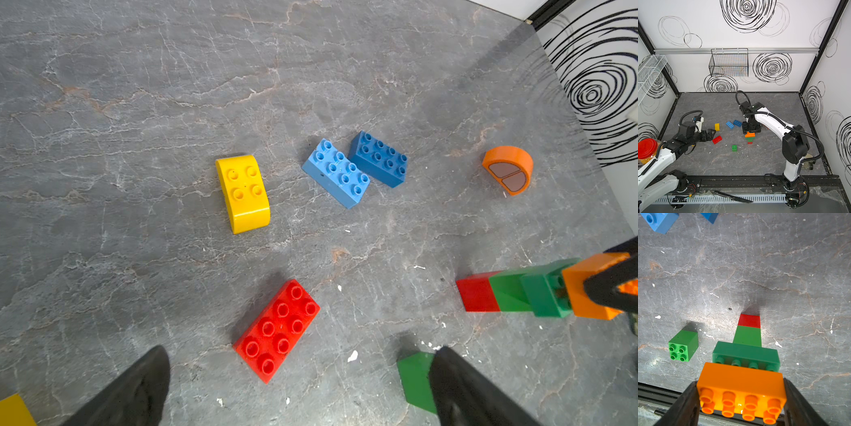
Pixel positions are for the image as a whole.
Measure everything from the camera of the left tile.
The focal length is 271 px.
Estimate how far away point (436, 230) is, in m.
0.32
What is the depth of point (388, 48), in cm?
39.4
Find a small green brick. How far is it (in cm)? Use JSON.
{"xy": [415, 380], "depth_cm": 22.9}
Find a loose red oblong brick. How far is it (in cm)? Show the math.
Position in the image: (277, 329)
Endpoints: (260, 314), (295, 344)
Size in the image = sqrt((295 - 260)**2 + (344 - 314)**2) = 46 px
Real size ~ 3.4 cm
Depth = focal length * real size / size in the image = 271 * 3.4 / 46 = 20.0 cm
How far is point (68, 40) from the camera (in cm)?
22.7
